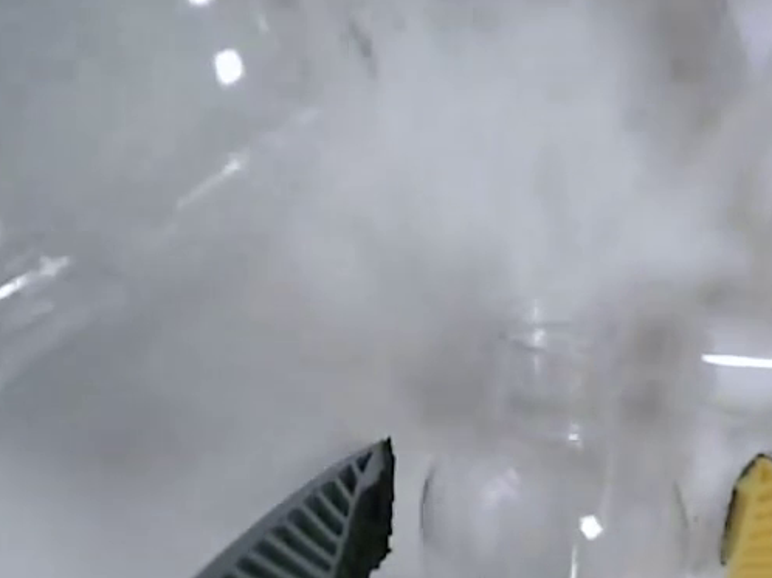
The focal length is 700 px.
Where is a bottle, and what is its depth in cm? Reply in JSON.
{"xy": [552, 555], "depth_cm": 14.2}
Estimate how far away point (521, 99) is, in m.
0.109
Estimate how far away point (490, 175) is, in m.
0.114
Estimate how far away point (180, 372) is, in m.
0.126
